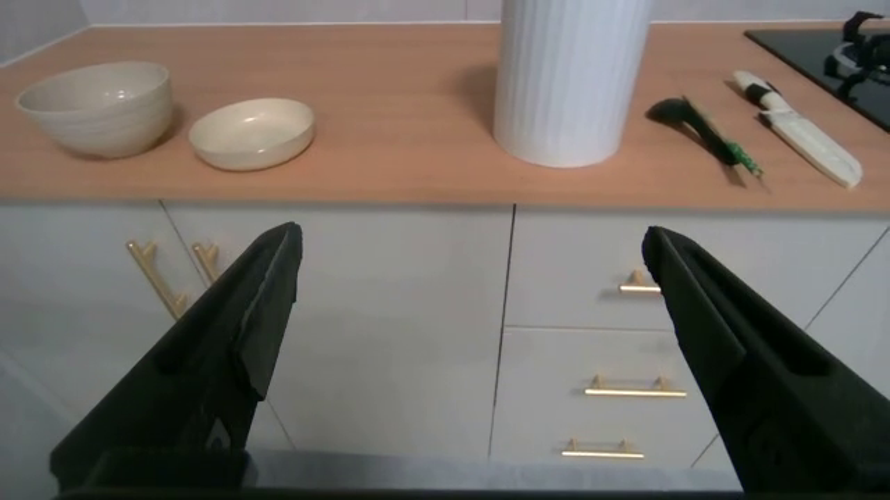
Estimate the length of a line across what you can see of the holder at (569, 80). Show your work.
Physical span: about 12.7 cm
Edge pixels: (496, 75), (634, 86)
Span in pixels = sqrt((634 - 496)^2 + (86 - 75)^2) = 138 px
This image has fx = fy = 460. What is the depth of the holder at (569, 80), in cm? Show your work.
Distance from the camera = focal length * physical span / span in pixels = 460 * 12.7 / 138 = 42.3 cm
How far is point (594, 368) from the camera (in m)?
0.650
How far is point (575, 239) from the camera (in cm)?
47.9
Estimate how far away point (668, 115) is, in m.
0.516
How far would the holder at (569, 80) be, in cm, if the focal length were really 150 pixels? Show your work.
Distance from the camera = focal length * physical span / span in pixels = 150 * 12.7 / 138 = 13.8 cm
